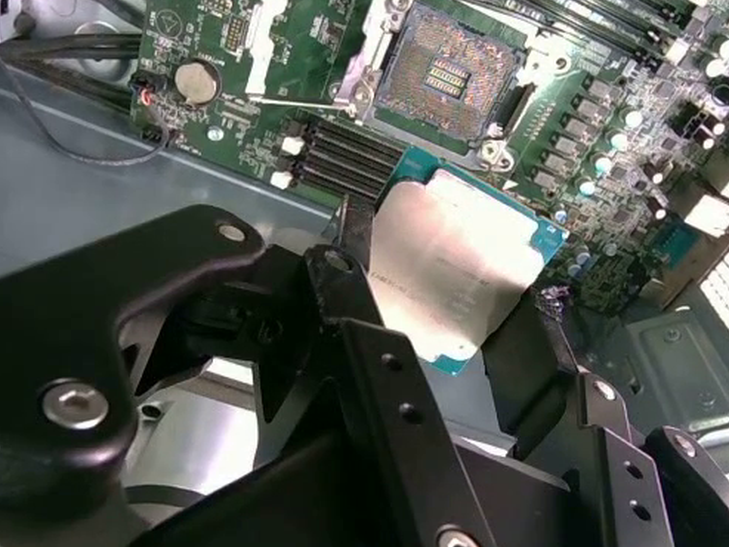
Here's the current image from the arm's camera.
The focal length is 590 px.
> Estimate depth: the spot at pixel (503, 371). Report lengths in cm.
Around 13.9 cm.
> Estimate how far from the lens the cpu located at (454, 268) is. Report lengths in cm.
I'd estimate 14.1 cm.
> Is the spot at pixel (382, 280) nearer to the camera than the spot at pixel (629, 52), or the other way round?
The spot at pixel (382, 280), it seems.
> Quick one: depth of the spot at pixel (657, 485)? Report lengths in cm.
It's 8.9 cm away.
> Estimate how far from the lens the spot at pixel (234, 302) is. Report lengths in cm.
The camera is 10.3 cm from the spot at pixel (234, 302).
